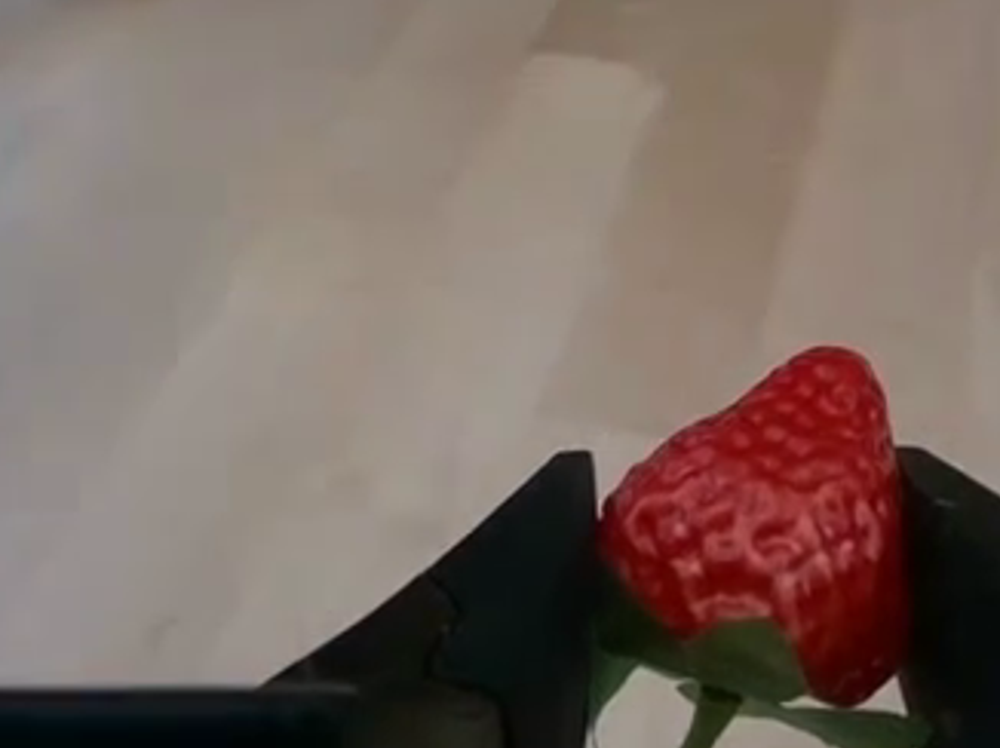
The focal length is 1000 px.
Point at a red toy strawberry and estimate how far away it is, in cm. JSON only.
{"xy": [753, 538], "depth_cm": 7.5}
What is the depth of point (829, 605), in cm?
7.6
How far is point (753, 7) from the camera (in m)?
0.32
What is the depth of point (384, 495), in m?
0.22
